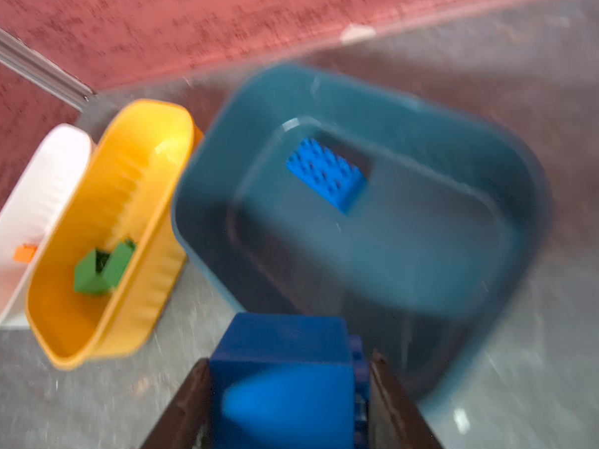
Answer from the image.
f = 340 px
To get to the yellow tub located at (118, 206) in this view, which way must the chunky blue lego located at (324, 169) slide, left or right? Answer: left
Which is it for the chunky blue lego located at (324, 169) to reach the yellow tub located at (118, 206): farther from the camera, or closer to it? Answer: farther
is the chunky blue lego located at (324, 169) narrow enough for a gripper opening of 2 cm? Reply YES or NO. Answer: NO
